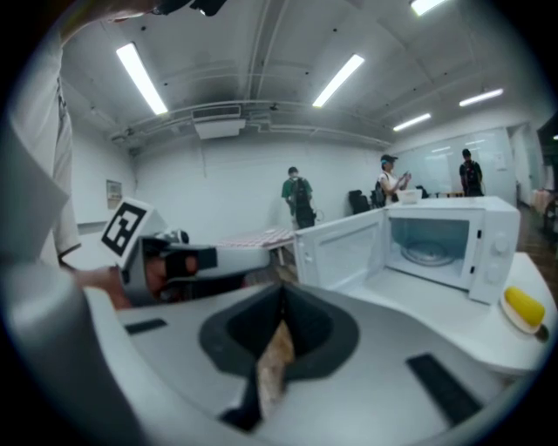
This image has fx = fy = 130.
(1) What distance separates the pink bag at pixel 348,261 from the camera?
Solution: I can't answer that: there isn't a pink bag in the photo.
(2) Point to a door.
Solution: 340,248
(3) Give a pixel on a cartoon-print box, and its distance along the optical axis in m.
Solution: I don't see any cartoon-print box in this image.
